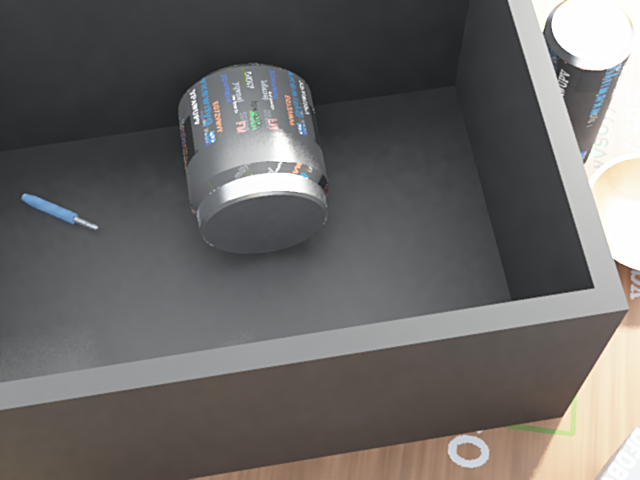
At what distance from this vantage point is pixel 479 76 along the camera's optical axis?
713mm

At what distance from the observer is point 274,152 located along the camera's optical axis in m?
0.67

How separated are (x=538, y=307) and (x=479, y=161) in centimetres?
23.0

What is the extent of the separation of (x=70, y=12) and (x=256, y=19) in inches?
4.41

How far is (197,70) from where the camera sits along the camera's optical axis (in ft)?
2.38

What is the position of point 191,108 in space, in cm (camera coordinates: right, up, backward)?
(-8.0, 8.2, -70.2)

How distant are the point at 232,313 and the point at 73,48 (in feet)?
0.63

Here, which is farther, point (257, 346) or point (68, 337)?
point (68, 337)

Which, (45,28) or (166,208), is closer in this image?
(45,28)

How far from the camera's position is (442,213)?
29.44 inches

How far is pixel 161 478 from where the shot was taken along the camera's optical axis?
26.03 inches

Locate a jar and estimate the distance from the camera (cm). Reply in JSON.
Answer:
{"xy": [253, 159], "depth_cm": 66.6}

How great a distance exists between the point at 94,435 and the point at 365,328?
6.01 inches

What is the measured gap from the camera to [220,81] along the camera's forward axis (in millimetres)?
694

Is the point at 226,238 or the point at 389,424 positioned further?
the point at 226,238

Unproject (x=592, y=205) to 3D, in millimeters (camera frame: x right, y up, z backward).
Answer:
(136, 17, -561)

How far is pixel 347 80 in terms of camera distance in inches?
30.11

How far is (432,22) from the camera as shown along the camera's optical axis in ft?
2.37
